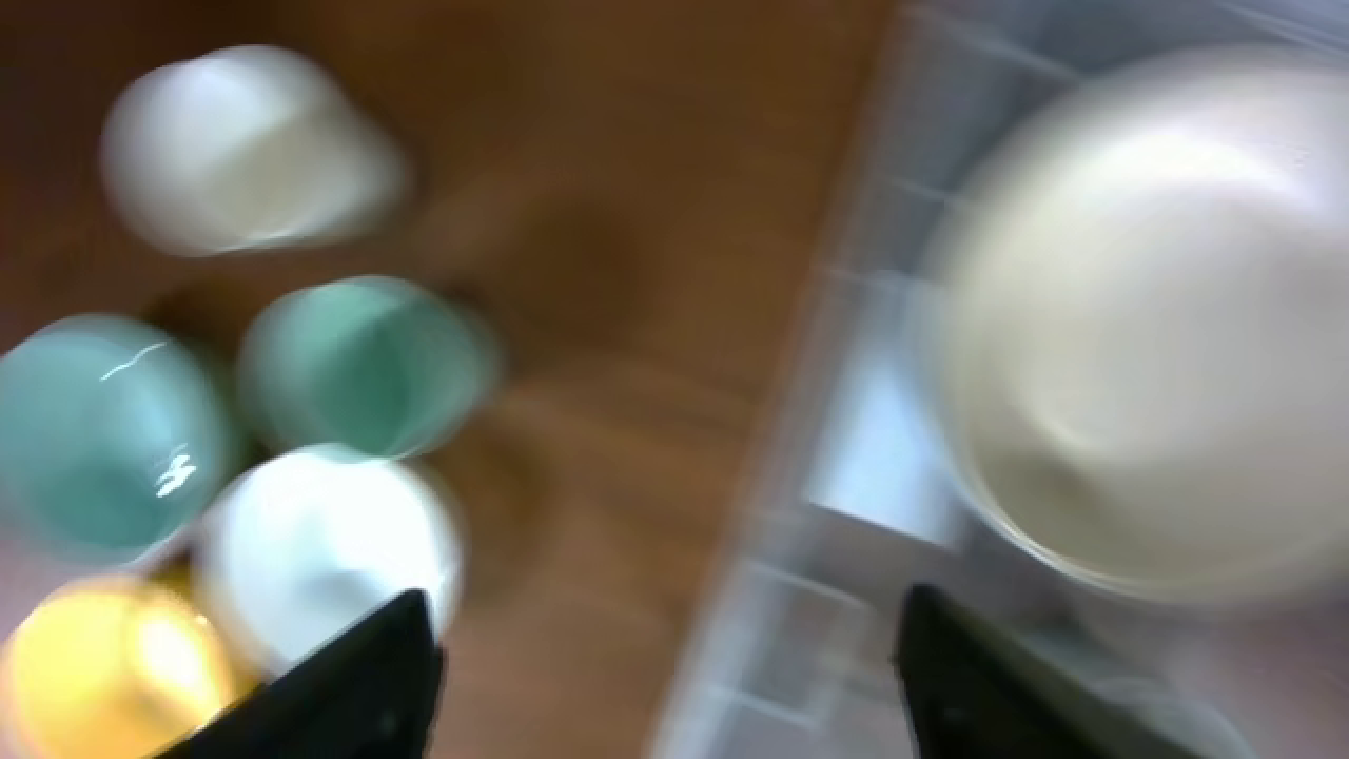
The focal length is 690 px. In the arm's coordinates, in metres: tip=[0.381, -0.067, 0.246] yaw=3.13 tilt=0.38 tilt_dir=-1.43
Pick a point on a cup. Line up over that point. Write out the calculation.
Cup: at (372, 361)
Where the gripper would land: (705, 408)
Offset right in the image ≈ -0.146 m
Offset up in the image ≈ 0.025 m
Image right, in the arm's axes = (cos(yaw), sin(yaw)) = (cos(3.13), sin(3.13)) = (-1.000, 0.012)
Image up, in the arm's axes = (-sin(yaw), cos(yaw)) = (-0.012, -1.000)
Move = offset right × image right + offset up × image up = -0.146 × (-1.000, 0.012) + 0.025 × (-0.012, -1.000) = (0.146, -0.027) m
Target = tip + move = (0.381, -0.067) + (0.146, -0.027) = (0.527, -0.094) m
Distance to move = √(0.146² + (-0.027)²) = 0.148 m
Lined up to begin with (within 0.02 m)? 0.148 ≥ 0.02, so no
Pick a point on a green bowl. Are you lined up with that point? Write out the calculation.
Green bowl: at (119, 460)
Where the gripper would land: (705, 408)
Offset right in the image ≈ -0.330 m
Offset up in the image ≈ -0.036 m
Image right, in the arm's axes = (cos(yaw), sin(yaw)) = (cos(3.13), sin(3.13)) = (-1.000, 0.012)
Image up, in the arm's axes = (-sin(yaw), cos(yaw)) = (-0.012, -1.000)
Move = offset right × image right + offset up × image up = -0.330 × (-1.000, 0.012) + (-0.036) × (-0.012, -1.000) = (0.330, 0.032) m
Target = tip + move = (0.381, -0.067) + (0.330, 0.032) = (0.711, -0.035) m
Distance to move = √(0.330² + 0.032²) = 0.332 m
Lined up (within 0.02 m)? 0.332 ≥ 0.02, so no
